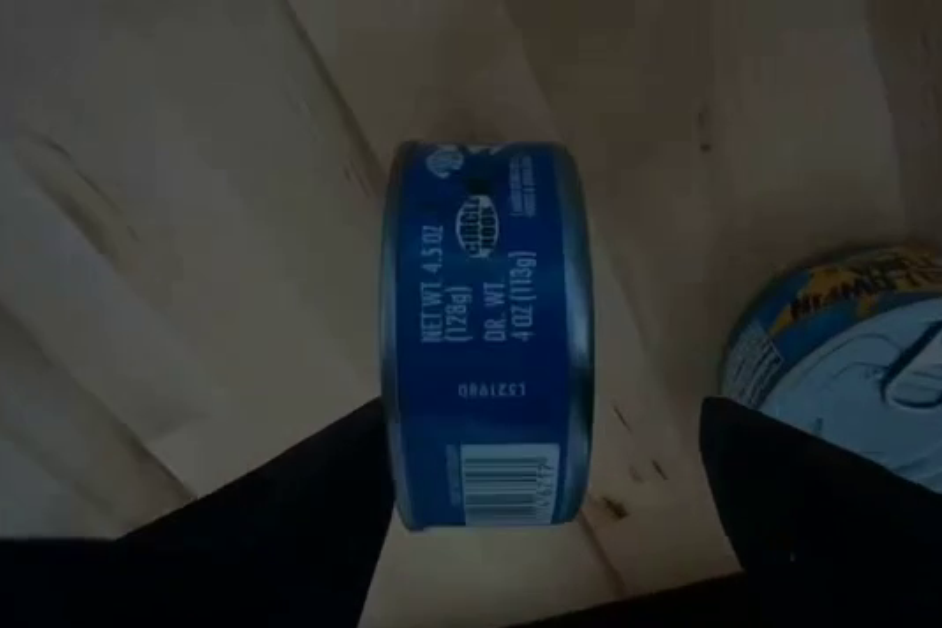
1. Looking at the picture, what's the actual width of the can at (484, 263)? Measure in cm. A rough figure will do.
About 3 centimetres, judging by the image.
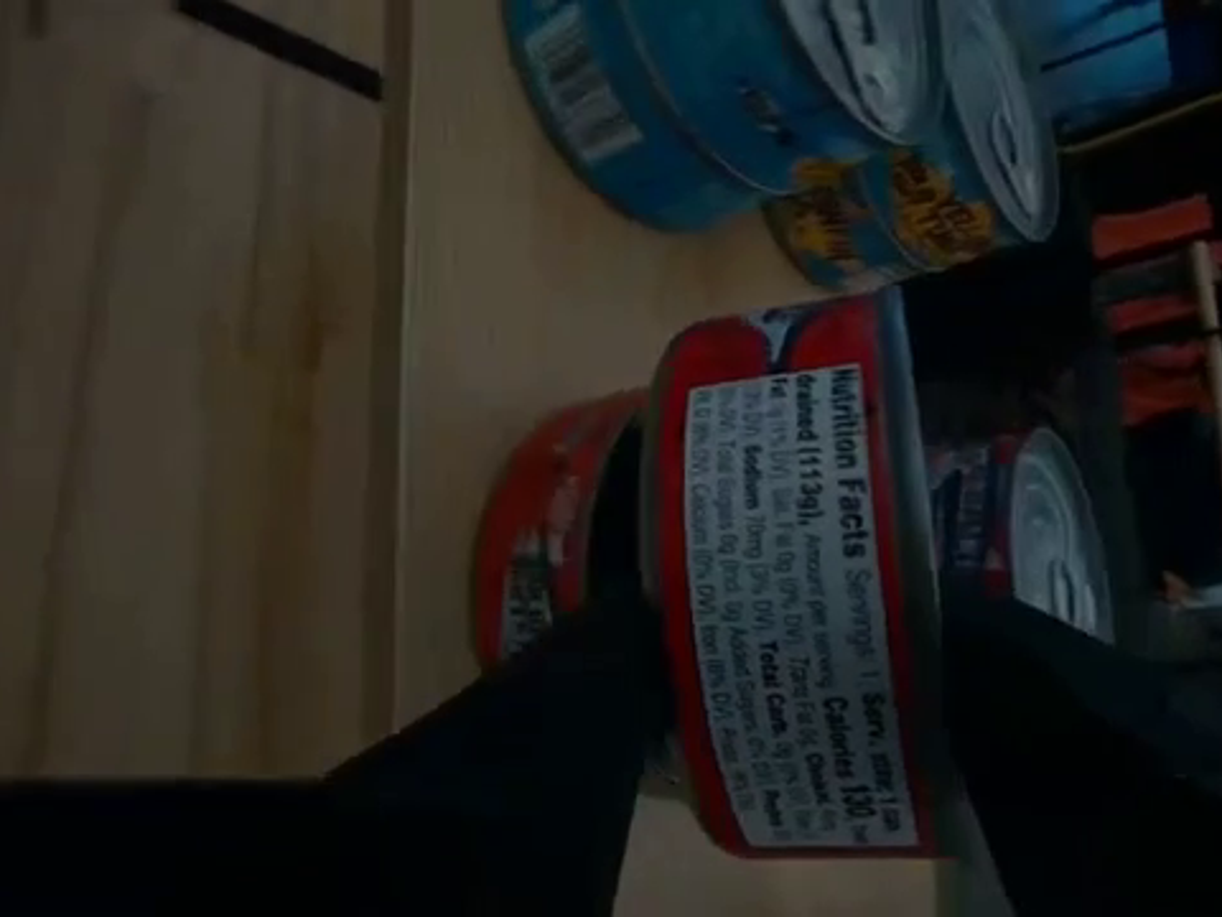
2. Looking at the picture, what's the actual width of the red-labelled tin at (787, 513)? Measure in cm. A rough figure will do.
About 3 centimetres, judging by the image.
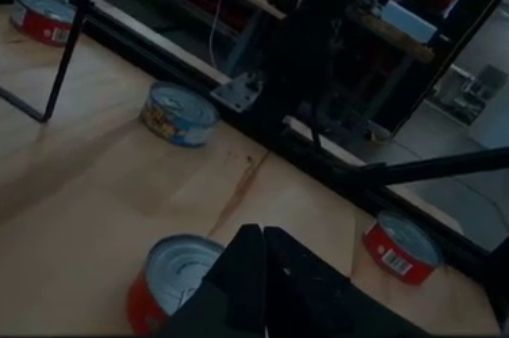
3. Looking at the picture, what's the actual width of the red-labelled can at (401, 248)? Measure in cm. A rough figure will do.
About 8 centimetres, judging by the image.
